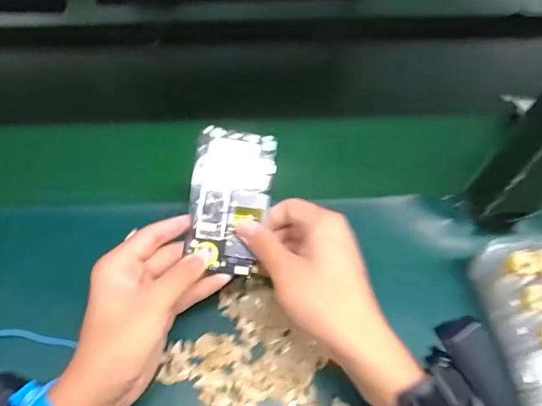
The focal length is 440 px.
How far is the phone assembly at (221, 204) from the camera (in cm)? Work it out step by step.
Edge pixels: (238, 131), (215, 272)
Real size ~ 12.6 cm
Size in pixels = sqrt((238 - 215)**2 + (272 - 131)**2) = 143 px
Depth = focal length * real size / size in pixels = 440 * 12.6 / 143 = 38.8 cm
